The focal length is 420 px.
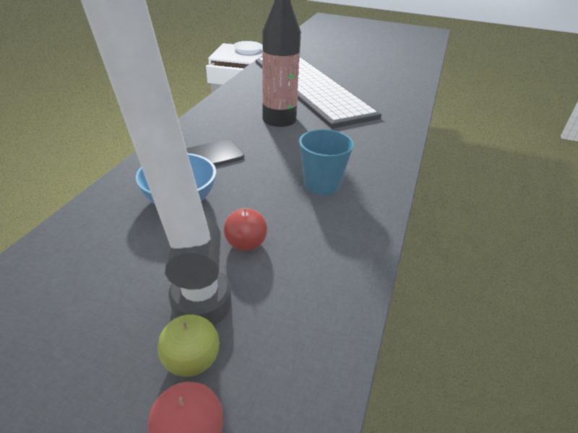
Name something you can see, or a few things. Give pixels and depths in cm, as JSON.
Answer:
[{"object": "cup", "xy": [323, 167], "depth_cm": 66.5}, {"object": "keyboard", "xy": [330, 98], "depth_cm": 98.7}]

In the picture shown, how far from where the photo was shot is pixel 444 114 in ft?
8.176

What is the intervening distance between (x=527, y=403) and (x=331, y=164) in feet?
3.032

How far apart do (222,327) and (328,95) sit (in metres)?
0.680

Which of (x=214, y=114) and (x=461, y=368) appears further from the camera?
(x=461, y=368)

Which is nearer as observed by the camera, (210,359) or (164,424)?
(164,424)

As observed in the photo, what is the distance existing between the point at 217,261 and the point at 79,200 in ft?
1.182

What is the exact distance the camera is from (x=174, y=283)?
17.55 inches

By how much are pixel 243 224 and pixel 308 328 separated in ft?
0.538

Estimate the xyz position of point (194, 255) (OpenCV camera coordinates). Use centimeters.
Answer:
(-9.5, 3.9, 42.3)

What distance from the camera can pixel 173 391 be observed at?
0.373 metres

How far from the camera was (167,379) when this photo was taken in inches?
17.43

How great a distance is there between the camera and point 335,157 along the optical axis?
0.653 meters

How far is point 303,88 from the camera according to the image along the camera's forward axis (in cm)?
103.1

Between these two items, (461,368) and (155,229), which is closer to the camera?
(155,229)

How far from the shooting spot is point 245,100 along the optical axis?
1000mm

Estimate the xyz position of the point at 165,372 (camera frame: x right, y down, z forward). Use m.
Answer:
(-0.133, 0.167, 0.449)

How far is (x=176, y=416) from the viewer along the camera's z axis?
353 millimetres
